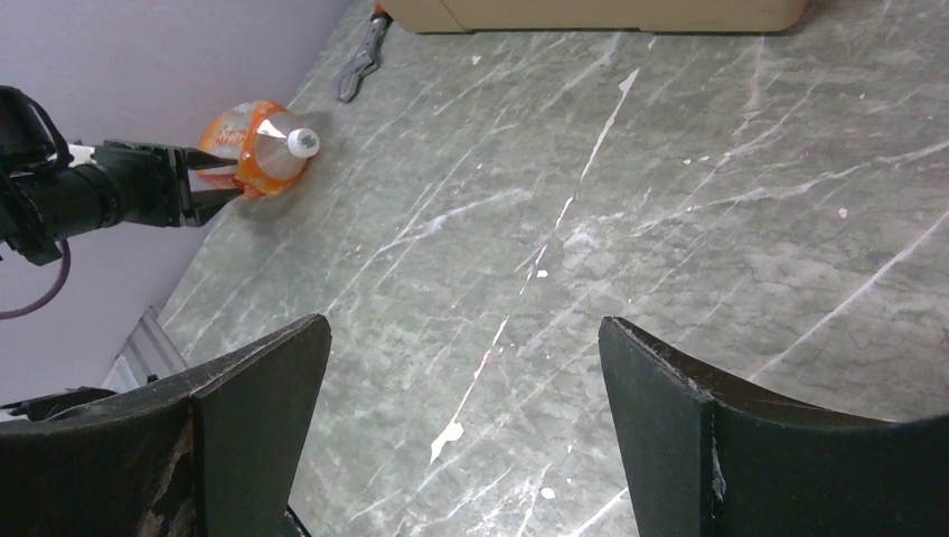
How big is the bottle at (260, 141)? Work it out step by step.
Actual span ≈ 11.1 cm
Opposite edges: (230, 187), (283, 107)
Span in the image = √((283 - 230)² + (187 - 107)²) = 96 px
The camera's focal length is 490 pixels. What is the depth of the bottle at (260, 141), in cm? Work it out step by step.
Depth = focal length × actual span / span in the image = 490 × 11.1 / 96 = 56.7 cm
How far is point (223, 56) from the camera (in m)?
0.630
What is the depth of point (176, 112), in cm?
61.3
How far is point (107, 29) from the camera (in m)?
0.544
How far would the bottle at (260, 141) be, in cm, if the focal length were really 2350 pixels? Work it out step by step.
Depth = focal length × actual span / span in the image = 2350 × 11.1 / 96 = 271.7 cm
